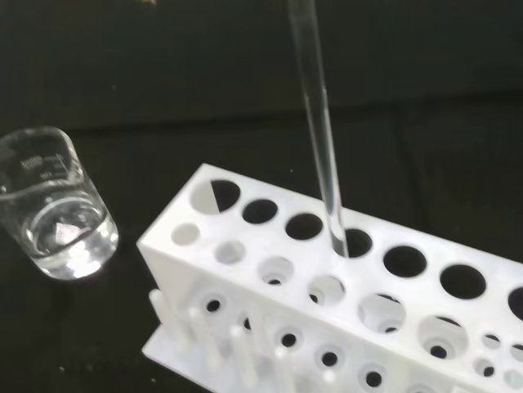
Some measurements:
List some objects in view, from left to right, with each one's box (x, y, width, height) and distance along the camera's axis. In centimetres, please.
clear glass beaker: [0, 127, 118, 153]; 33.3 cm
white test tube rack: [138, 165, 385, 228]; 25.7 cm
clear glass tube: [288, 0, 60, 257]; 16.1 cm

